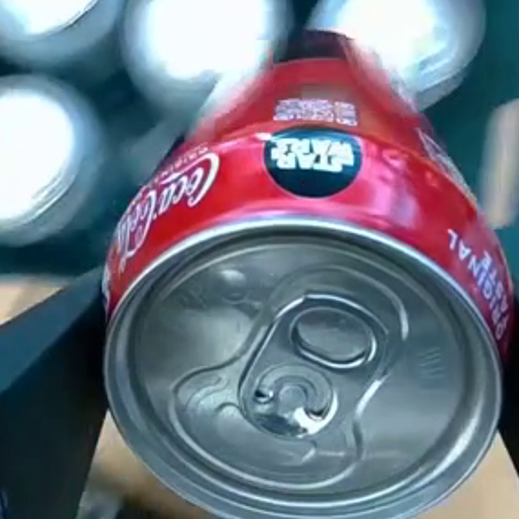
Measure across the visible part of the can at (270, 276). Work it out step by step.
Physical size ≈ 6.3 cm
Endpoints: (165, 167), (464, 478)
Size in the image = √((464 − 165)² + (478 − 167)²) = 431 px
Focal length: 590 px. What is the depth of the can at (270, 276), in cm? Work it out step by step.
Depth = focal length × physical size ÷ size in the image = 590 × 6.3 ÷ 431 = 8.6 cm
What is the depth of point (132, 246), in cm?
8.5
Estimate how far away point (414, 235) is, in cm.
7.5
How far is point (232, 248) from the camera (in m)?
0.077
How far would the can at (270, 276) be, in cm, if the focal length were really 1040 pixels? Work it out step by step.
Depth = focal length × physical size ÷ size in the image = 1040 × 6.3 ÷ 431 = 15.2 cm
